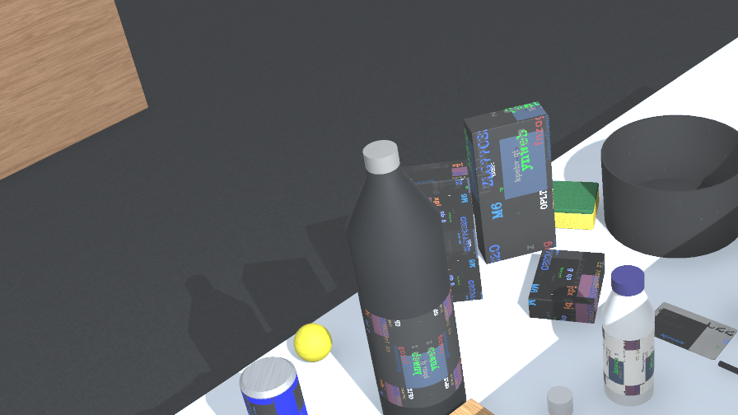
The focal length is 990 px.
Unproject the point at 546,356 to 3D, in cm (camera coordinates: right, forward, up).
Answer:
(18.9, 105.0, -15.9)

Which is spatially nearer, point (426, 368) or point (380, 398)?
point (426, 368)

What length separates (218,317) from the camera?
7.513 ft

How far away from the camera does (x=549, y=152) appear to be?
112.3 cm

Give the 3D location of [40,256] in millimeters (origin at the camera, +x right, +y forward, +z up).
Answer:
(-870, 2615, -130)

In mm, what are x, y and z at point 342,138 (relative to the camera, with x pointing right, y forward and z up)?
(-78, 2878, 201)

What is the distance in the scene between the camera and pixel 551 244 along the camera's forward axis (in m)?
1.195

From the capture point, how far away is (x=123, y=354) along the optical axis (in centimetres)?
223.4

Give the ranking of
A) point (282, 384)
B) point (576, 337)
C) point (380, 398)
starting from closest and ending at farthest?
point (282, 384) < point (380, 398) < point (576, 337)

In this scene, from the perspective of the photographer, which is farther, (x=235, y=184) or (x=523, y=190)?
(x=235, y=184)

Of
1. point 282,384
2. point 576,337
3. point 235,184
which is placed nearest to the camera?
point 282,384

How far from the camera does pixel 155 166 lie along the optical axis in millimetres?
2914

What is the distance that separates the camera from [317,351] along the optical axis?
1.074 meters

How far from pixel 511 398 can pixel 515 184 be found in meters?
0.258

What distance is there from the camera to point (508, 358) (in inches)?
41.59

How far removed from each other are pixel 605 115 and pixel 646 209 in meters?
1.689

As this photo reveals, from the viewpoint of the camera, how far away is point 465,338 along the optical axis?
1092 millimetres

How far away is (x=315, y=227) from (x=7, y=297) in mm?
797

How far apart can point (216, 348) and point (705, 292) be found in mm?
1336

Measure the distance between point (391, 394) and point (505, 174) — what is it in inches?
11.98

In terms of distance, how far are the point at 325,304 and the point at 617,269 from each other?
1398mm

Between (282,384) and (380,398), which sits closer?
(282,384)

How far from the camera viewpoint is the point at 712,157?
1228 mm
